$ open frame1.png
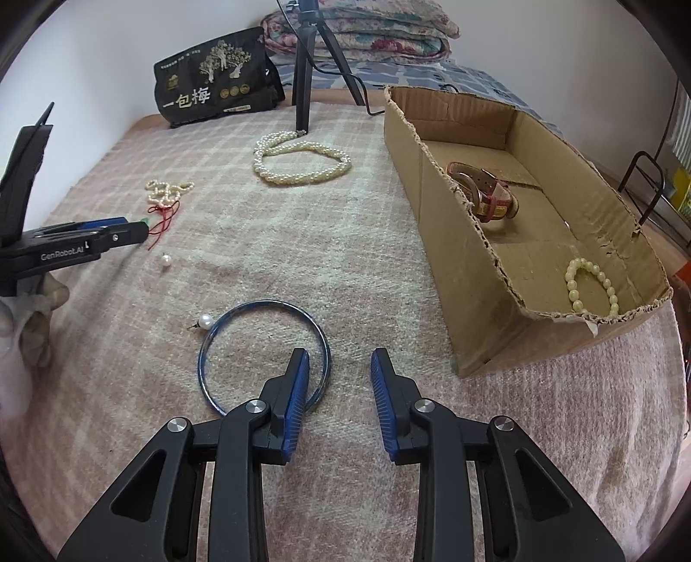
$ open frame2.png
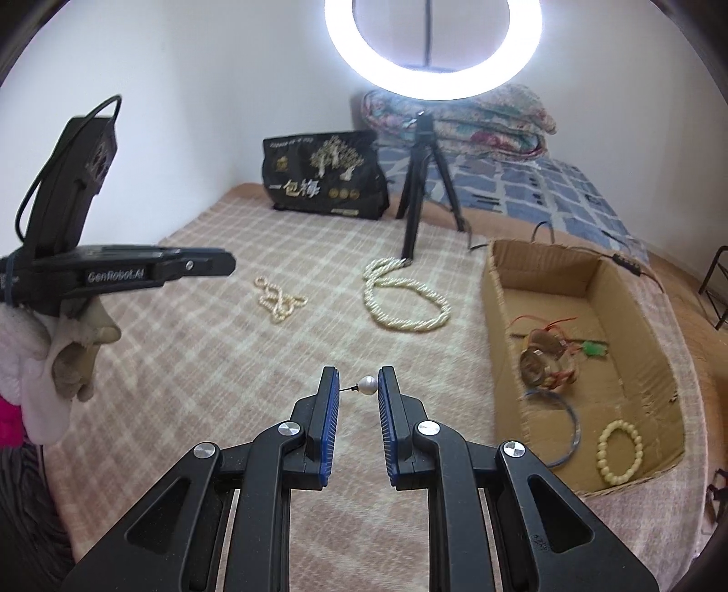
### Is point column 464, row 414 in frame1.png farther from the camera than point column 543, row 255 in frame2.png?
no

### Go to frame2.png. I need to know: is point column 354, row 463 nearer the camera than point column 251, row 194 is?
yes

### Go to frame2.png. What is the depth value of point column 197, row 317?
about 30.0 cm

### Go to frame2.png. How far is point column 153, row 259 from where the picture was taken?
about 11.0 cm

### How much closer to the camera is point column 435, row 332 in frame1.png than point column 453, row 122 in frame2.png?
71.1 cm

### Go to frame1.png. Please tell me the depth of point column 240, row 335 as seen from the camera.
about 13.3 cm

